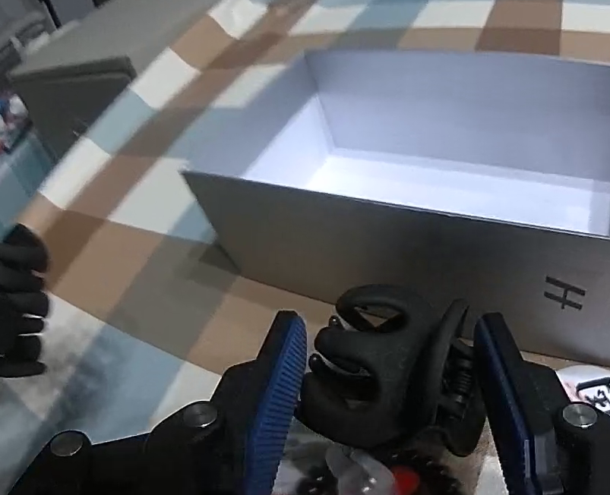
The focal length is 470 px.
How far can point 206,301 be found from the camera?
21.6 cm

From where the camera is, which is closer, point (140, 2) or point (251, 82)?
point (251, 82)

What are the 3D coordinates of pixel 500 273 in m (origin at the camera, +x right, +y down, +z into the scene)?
(0.055, 0.008, 0.124)

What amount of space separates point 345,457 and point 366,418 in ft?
0.103

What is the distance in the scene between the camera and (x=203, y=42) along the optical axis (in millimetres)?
433

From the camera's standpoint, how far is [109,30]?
51.5cm

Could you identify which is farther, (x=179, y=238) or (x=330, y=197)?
(x=179, y=238)

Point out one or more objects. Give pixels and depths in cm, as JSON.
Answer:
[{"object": "open silver box", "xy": [456, 253], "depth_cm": 12.7}]

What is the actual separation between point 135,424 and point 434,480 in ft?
0.407

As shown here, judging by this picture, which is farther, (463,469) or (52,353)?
(52,353)

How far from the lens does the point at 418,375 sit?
107 millimetres

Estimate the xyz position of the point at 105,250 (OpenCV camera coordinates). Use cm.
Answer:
(-12.4, 0.4, 27.1)

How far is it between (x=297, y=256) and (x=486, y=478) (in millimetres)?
103

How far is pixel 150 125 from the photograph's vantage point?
1.219ft

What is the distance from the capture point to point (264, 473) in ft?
0.261

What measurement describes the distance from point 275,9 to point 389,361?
47.1 cm

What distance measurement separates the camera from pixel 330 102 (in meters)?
0.236

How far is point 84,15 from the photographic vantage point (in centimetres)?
252.0
